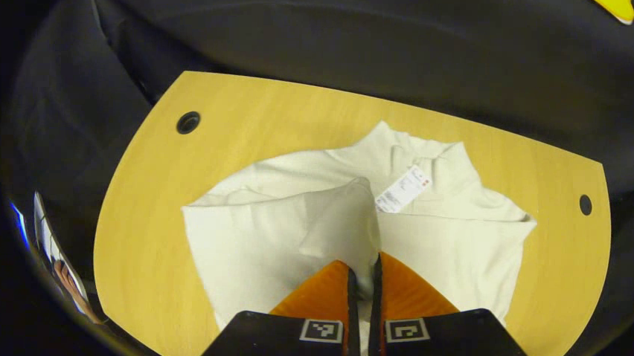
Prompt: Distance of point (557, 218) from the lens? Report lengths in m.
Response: Around 0.261 m.

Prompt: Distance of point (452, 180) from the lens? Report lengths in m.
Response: Around 0.313 m.

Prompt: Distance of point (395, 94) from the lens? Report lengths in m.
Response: Around 0.358 m.

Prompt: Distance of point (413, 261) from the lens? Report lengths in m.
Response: Around 0.274 m.

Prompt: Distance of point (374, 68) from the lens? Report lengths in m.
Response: Around 0.318 m.

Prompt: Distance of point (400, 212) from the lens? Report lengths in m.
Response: Around 0.309 m.

